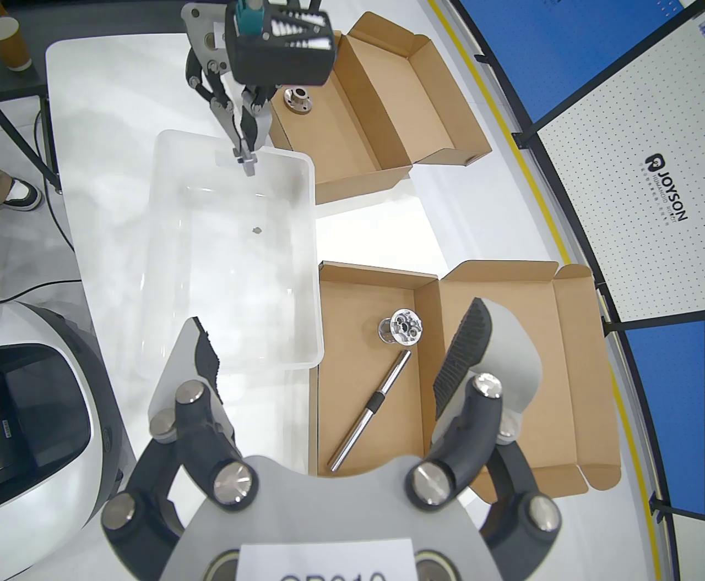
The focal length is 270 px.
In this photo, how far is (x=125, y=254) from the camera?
0.348 metres

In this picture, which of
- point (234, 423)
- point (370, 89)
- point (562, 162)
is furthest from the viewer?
point (562, 162)

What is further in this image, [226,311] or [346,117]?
[346,117]

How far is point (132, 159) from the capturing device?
0.375 meters

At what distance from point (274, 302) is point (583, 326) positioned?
1.691 feet

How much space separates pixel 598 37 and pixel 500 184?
0.948 m

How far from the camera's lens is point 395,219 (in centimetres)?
52.9

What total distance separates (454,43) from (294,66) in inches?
98.00

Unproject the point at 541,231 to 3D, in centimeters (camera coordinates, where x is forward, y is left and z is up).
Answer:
(167.4, -131.6, 38.1)

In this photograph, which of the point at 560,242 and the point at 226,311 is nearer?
the point at 226,311

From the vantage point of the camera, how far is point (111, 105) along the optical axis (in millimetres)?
379

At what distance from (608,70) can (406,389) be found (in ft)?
6.999

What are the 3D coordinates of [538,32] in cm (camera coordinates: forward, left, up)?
(147.0, -125.2, 163.6)

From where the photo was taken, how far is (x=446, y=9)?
6.158 feet

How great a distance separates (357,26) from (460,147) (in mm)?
334

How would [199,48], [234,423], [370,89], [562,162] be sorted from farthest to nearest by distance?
[562,162]
[370,89]
[234,423]
[199,48]

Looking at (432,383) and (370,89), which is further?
(370,89)

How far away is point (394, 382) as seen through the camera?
0.439 metres

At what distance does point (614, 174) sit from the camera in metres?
1.431

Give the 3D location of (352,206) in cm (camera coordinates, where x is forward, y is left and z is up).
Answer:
(49.9, -1.9, 15.5)

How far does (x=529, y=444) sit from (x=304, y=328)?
1.257 feet

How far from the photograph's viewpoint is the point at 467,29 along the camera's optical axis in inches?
72.48

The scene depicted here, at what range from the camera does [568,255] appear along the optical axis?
1725 mm
